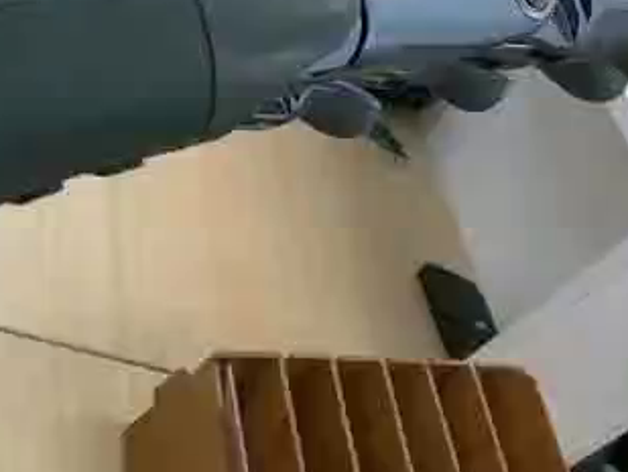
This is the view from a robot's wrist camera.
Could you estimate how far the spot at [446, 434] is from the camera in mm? 434
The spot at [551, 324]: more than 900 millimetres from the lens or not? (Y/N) N
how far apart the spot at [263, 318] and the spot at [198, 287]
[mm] 51
